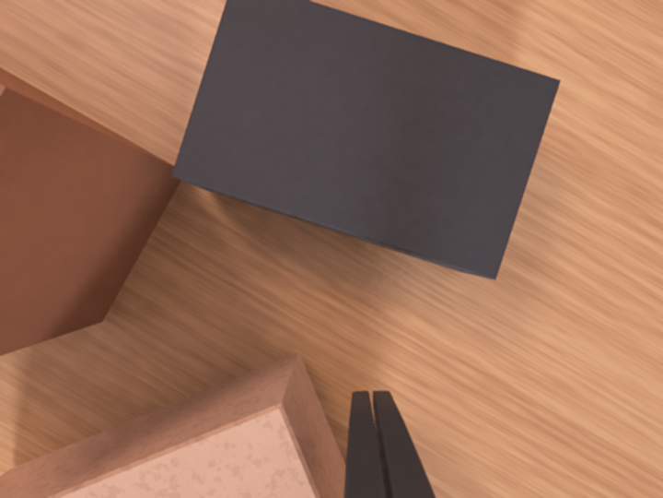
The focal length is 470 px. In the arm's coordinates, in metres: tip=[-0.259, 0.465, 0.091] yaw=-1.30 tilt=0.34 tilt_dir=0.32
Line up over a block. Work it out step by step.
Block: pixel (366, 131)
Going straight down, the gripper lands at: (364, 367)
Offset right in the image ≈ 0.000 m
Offset up in the image ≈ 0.064 m
Image right, in the arm's axes = (cos(yaw), sin(yaw)) = (cos(-1.30), sin(-1.30)) = (0.267, -0.964)
Image up, in the arm's axes = (-sin(yaw), cos(yaw)) = (0.964, 0.267)
Move = offset right * image right + offset up * image up = 0.000 * (0.267, -0.964) + 0.064 * (0.964, 0.267) = (0.062, 0.017) m
Target = tip + move = (-0.259, 0.465) + (0.062, 0.017) = (-0.197, 0.482) m
Length of the move = sqrt(0.062^2 + 0.017^2) = 0.064 m
Lined up already (within 0.02 m)? 0.064 >= 0.02, so no
